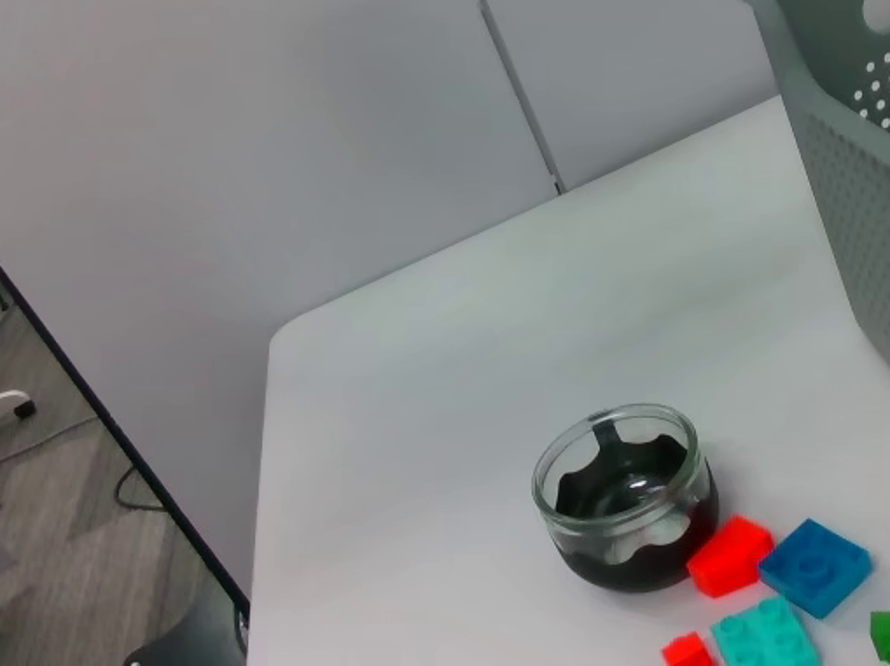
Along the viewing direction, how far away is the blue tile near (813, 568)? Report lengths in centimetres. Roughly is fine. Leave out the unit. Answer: 41
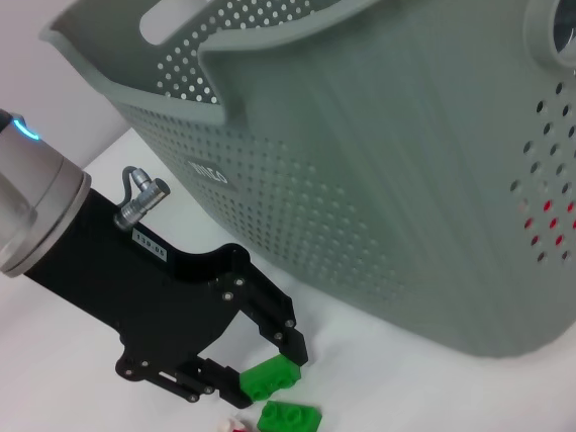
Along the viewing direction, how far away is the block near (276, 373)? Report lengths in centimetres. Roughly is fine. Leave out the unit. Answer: 34
